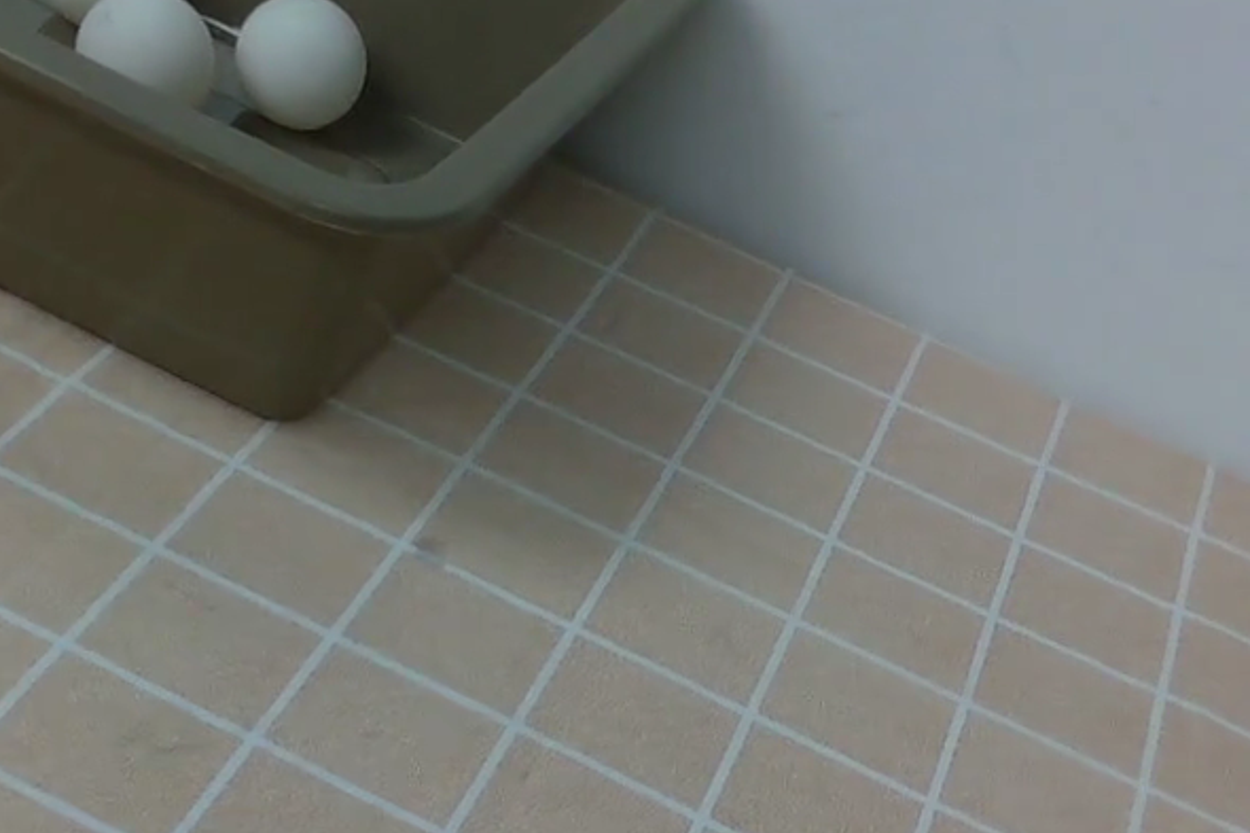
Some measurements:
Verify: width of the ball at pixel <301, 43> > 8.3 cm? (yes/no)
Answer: No.
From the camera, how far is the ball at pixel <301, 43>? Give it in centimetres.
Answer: 57.1
